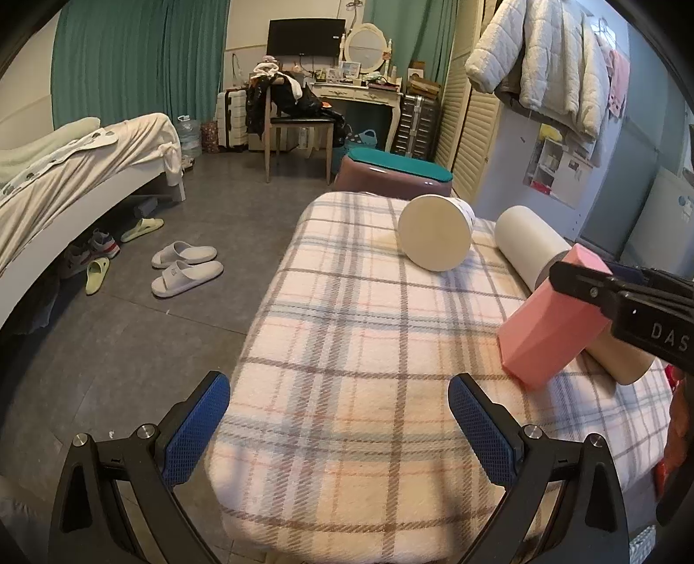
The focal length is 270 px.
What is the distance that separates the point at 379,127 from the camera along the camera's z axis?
2.108 metres

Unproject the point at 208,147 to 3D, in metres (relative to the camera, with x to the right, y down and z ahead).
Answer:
(-1.383, -1.389, 2.240)

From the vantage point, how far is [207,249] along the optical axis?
1008 millimetres

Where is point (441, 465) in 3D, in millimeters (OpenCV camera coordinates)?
(54, 101, 118)

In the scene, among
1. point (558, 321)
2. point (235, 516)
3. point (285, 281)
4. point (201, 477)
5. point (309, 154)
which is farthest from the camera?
point (309, 154)

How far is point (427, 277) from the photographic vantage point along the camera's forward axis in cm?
24.3

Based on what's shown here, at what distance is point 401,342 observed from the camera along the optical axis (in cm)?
18.1

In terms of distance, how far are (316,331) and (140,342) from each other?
2.679ft

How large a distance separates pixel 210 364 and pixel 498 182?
4.428 ft

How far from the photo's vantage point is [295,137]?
2.318m

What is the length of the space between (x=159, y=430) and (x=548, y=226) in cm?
36.0

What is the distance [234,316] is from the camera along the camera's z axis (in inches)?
32.00

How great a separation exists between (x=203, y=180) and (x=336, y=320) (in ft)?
6.513

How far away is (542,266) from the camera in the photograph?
215mm

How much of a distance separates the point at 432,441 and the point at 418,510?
0.140 ft

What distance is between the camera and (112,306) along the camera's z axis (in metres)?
0.739

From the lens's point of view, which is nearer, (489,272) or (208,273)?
(489,272)

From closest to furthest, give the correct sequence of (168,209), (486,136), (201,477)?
(201,477) → (486,136) → (168,209)

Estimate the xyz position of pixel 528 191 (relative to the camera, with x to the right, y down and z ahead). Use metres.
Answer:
(0.872, -0.448, 1.030)

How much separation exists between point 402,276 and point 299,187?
1586 mm

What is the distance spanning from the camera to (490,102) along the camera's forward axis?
1090 mm

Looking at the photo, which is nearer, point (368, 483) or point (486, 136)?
point (368, 483)

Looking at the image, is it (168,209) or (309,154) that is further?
(309,154)
